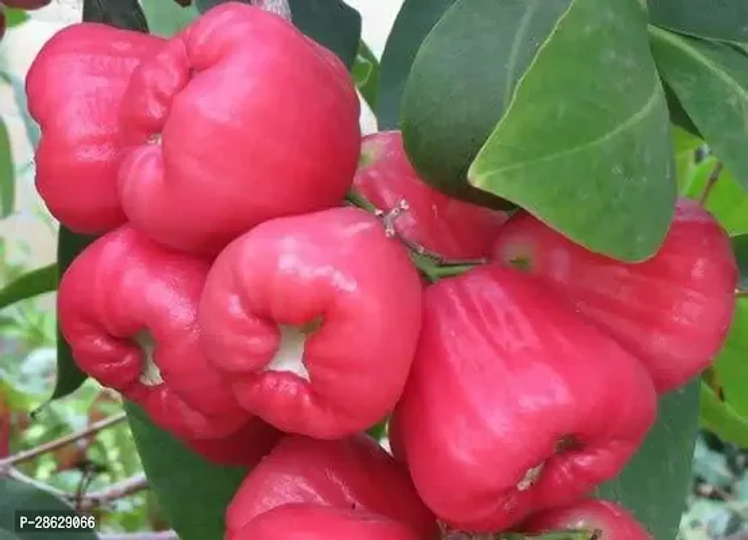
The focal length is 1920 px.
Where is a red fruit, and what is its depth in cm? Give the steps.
Position in the image: (515, 401)
Edges: (509, 525), (517, 272)
Size in the image = √((517 − 509)² + (525 − 272)²) = 253 px
True size ≈ 5.0 cm
Depth = focal length × true size / size in the image = 1920 × 5.0 / 253 = 37.9 cm
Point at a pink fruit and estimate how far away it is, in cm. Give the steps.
Position in the image: (643, 293)
Edges: (497, 239), (729, 317)
Size in the image = √((729 − 497)² + (317 − 239)²) = 245 px
True size ≈ 5.2 cm
Depth = focal length × true size / size in the image = 1920 × 5.2 / 245 = 40.8 cm
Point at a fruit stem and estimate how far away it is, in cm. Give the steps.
Position in the image: (415, 249)
Edges: (349, 192), (458, 274)
Size in the image = √((458 − 349)² + (274 − 192)²) = 136 px
True size ≈ 2.9 cm
Depth = focal length × true size / size in the image = 1920 × 2.9 / 136 = 40.9 cm
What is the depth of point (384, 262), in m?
0.375
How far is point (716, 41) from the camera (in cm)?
44.0
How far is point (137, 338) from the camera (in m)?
0.414
